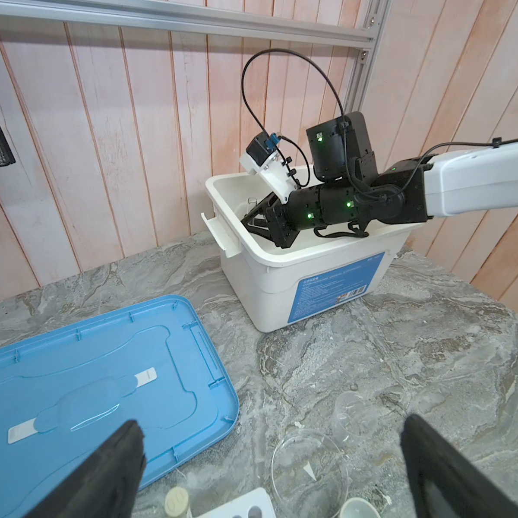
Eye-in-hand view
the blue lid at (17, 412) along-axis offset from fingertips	18.4 cm
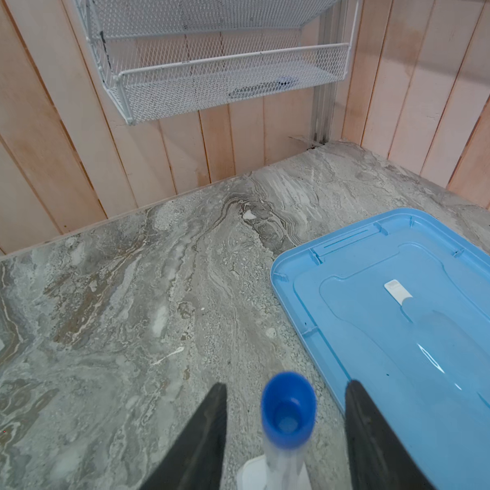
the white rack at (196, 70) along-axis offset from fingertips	28.5 cm
